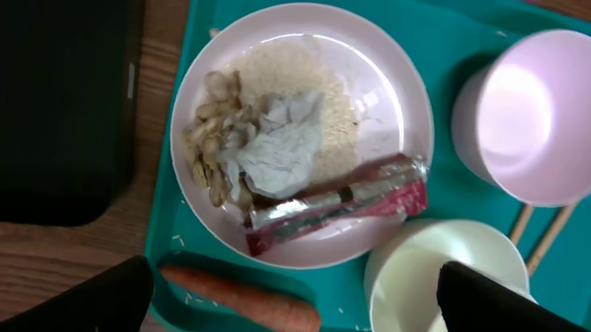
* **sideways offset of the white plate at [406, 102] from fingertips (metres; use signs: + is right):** +0.084
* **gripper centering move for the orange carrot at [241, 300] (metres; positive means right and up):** [-0.040, -0.112]
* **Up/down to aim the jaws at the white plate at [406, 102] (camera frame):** up
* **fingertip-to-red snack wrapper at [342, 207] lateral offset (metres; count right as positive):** +0.029
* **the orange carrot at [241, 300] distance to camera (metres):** 0.219
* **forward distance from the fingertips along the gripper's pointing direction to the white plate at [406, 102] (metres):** 0.155
